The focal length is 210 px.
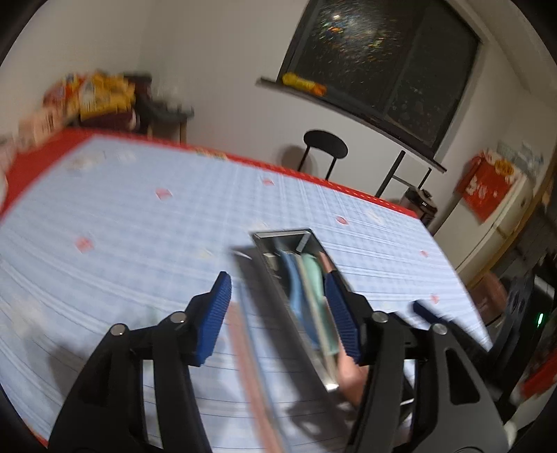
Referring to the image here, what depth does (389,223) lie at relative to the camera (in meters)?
0.53

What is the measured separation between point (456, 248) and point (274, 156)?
5.471ft

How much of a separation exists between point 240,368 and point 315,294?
0.13 metres

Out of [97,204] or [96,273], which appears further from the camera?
[97,204]

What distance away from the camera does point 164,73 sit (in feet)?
2.81

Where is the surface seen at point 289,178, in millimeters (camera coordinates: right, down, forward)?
(28, -111, 524)

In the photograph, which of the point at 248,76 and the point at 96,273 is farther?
the point at 248,76

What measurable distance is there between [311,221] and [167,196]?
26.9cm

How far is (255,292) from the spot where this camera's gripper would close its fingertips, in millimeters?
135

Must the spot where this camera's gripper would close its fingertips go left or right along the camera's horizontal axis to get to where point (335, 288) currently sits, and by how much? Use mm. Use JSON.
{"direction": "right", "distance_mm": 27}

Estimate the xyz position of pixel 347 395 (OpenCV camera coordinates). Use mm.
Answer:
(69, 173, 156)

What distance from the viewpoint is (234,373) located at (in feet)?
0.55

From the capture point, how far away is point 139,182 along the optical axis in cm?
33.0

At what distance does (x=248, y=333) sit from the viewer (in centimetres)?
20.7

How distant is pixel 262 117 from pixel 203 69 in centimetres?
45.6

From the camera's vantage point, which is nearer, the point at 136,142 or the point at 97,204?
the point at 97,204

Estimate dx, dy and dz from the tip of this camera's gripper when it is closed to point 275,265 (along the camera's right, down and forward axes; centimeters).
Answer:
(-0.4, 2.3, 16.3)

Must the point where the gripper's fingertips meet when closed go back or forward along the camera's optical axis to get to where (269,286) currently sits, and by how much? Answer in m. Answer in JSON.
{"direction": "forward", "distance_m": 0.109}

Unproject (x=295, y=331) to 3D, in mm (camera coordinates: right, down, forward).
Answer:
(17, 110, 197)

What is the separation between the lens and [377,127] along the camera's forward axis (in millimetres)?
1171

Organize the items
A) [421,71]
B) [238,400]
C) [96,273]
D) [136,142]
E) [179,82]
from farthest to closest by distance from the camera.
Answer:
[421,71] → [179,82] → [136,142] → [96,273] → [238,400]

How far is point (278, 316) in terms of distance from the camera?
0.23 meters

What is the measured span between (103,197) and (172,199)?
0.13m

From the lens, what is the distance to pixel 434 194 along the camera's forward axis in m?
1.53

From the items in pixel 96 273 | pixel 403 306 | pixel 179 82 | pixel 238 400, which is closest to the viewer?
pixel 238 400

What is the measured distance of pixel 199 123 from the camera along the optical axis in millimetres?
1085

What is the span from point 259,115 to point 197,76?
17.04 inches
